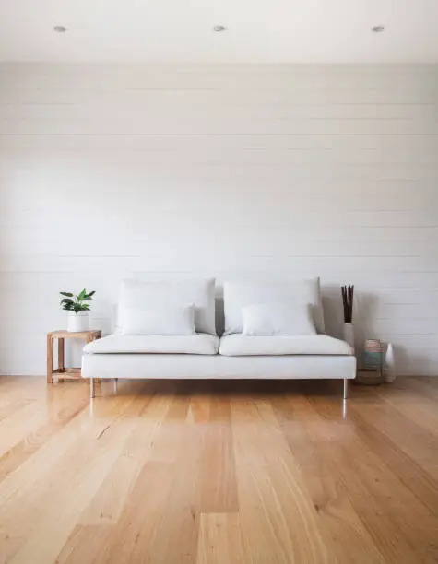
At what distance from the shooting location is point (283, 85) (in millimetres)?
5184

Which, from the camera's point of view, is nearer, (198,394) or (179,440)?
(179,440)

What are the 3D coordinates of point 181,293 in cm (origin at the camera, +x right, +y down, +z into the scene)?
(-31, 10, 469)

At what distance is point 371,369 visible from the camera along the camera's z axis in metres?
4.83

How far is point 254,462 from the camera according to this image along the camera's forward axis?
2.61 meters

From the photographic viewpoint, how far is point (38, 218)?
5.15 meters

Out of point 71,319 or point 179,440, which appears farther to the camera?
point 71,319

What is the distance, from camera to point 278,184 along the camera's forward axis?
5160mm

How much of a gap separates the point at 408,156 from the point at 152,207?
7.85 ft

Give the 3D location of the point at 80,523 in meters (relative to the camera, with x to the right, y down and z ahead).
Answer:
(-0.47, 0.82, 1.91)

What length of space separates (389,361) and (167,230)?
2265 mm

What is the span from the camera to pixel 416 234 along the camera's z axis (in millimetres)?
5145

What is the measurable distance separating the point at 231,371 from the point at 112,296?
1571 millimetres

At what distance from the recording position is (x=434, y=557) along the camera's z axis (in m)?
1.67

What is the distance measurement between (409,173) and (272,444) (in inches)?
128

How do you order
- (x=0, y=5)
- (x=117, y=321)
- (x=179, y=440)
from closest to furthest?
1. (x=179, y=440)
2. (x=0, y=5)
3. (x=117, y=321)

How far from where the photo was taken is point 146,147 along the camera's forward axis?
518 cm

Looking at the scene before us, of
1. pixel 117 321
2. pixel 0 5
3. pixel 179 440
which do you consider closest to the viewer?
pixel 179 440

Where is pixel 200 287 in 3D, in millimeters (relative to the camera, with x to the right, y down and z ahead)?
(-156, 43, 4777)

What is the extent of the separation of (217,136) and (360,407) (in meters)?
2.74

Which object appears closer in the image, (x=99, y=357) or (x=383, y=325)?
(x=99, y=357)

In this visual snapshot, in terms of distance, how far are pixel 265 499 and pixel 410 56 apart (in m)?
4.32

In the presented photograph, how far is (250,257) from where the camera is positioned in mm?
5145
